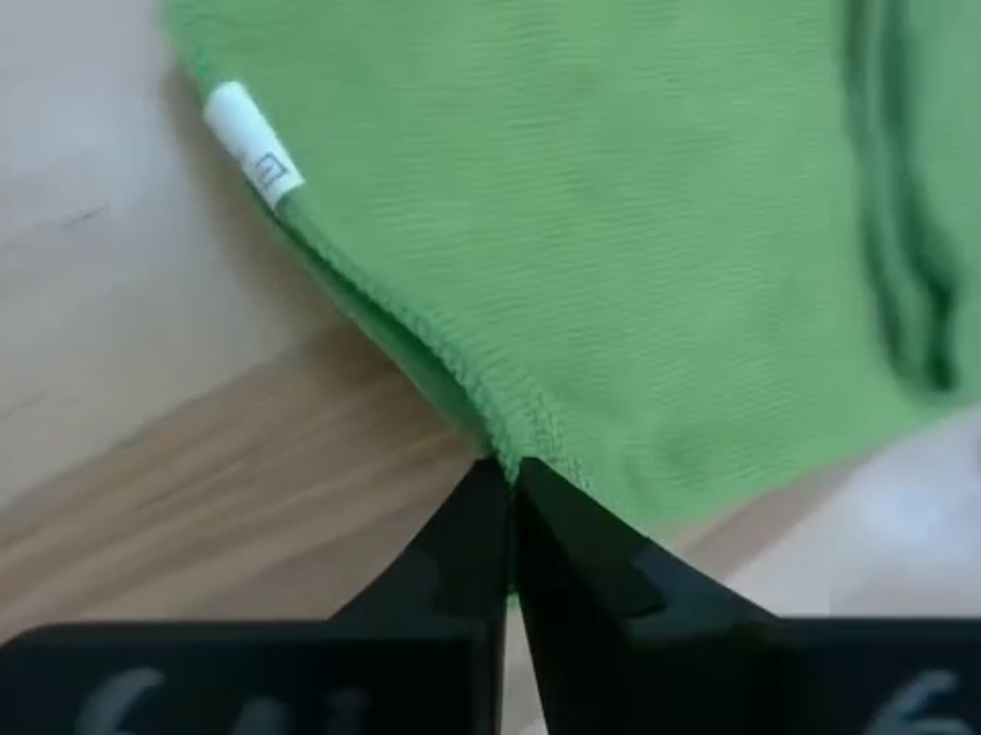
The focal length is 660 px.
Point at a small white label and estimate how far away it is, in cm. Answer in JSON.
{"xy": [252, 152], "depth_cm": 12.2}
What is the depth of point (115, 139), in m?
0.123
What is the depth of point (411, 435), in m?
0.147
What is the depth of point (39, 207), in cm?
11.8
